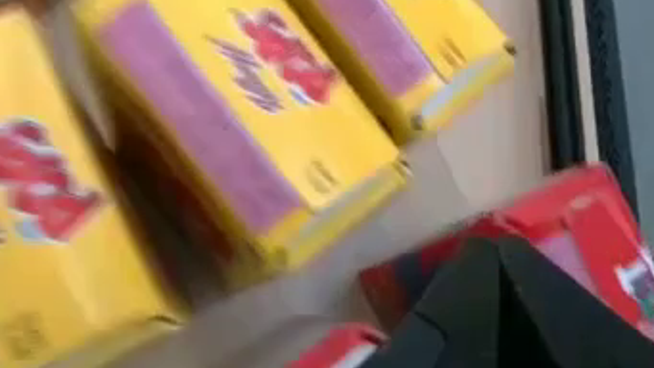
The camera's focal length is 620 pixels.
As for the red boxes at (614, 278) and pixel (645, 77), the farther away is pixel (645, 77).
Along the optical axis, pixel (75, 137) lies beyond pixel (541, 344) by 6 centimeters.
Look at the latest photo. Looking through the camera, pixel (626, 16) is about 158 centimeters away.
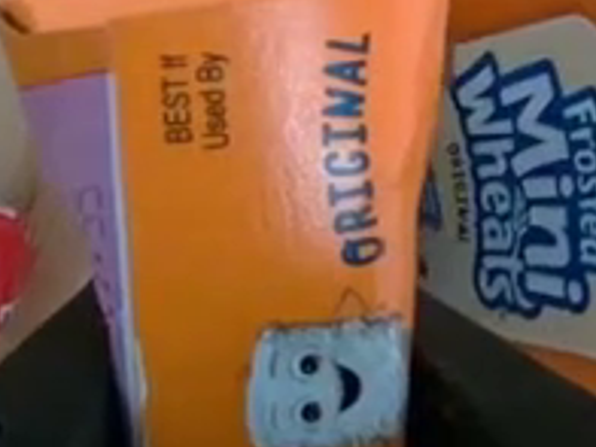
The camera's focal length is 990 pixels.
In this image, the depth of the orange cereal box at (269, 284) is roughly 8 centimeters.
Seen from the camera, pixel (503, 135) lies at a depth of 16 centimeters.
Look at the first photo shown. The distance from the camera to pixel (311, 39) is 14 centimeters.
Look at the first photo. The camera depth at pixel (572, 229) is 14 centimeters.
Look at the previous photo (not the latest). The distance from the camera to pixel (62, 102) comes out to 13 centimeters.
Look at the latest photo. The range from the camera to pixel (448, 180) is 18 centimeters.
